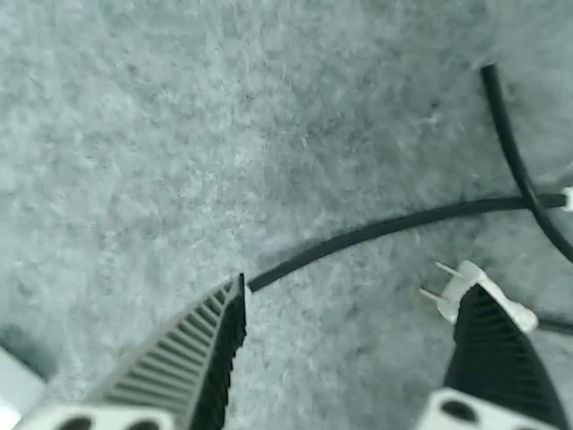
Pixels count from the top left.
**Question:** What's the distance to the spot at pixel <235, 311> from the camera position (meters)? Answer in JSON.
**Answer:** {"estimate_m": 0.112}

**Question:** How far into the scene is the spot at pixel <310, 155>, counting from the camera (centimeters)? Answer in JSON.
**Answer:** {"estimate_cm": 15.8}

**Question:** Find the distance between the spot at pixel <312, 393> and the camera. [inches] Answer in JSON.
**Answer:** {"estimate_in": 7.3}

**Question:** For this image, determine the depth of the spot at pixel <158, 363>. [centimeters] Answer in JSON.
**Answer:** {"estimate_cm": 8.7}

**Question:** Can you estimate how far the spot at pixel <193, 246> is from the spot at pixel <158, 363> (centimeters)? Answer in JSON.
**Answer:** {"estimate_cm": 8.0}

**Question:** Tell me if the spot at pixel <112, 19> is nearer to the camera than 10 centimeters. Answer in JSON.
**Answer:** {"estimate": false}

